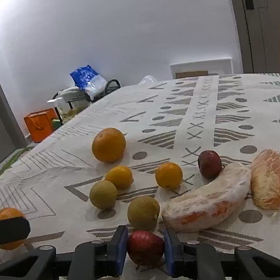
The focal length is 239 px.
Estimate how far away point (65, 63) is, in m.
1.950
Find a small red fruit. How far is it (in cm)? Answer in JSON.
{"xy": [145, 246], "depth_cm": 12.2}
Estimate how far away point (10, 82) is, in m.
2.262
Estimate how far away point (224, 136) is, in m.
0.264
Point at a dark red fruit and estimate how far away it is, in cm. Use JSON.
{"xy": [210, 163], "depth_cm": 21.3}
